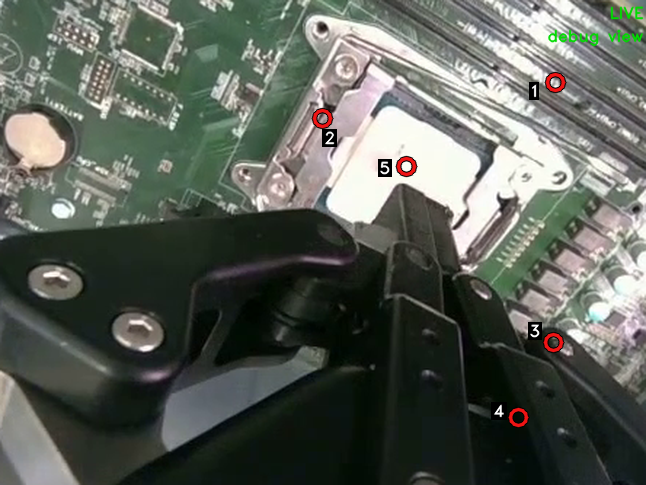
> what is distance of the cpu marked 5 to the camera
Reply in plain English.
I'd say 192 millimetres.
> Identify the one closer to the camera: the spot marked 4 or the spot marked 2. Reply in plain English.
The spot marked 4 is closest.
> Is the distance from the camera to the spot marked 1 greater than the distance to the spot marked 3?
yep
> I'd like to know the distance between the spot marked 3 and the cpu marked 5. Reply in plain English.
Around 92 millimetres.
